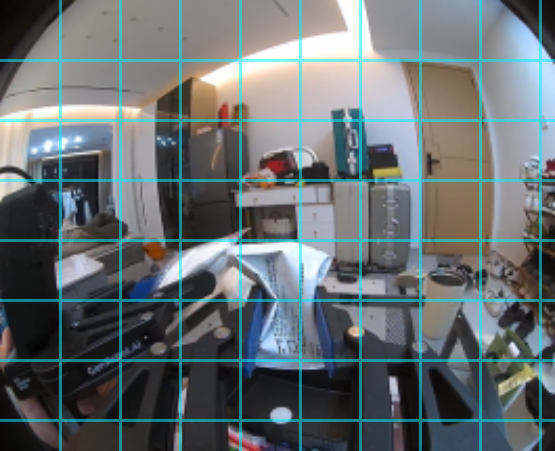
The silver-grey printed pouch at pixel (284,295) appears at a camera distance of eleven centimetres.
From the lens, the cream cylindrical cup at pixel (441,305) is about twenty-nine centimetres away.
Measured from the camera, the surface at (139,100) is two hundred twelve centimetres away.
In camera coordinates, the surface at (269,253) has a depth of twelve centimetres.
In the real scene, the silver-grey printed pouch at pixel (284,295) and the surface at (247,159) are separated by two hundred forty-nine centimetres, point to point.
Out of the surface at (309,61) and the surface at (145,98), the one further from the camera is the surface at (145,98).
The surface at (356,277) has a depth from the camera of one hundred sixty-four centimetres.
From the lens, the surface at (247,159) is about two hundred thirty-six centimetres away.
